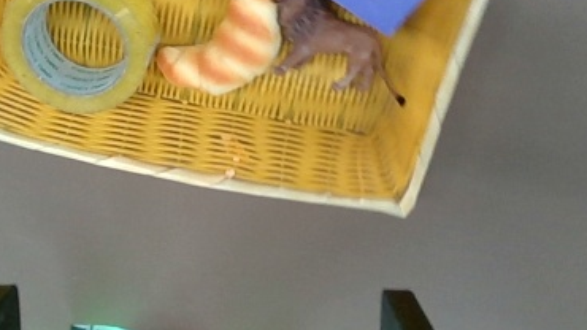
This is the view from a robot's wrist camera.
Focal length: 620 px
<question>To reach the yellow basket near column 286, row 137, which way would the tape need to slide across the image, right or left?</question>
<answer>Right.</answer>
<question>Will the fingertips go beyond the yellow basket near column 286, row 137 if the gripper is pushed forward 50 centimeters? Return a boolean.</question>
<answer>True</answer>
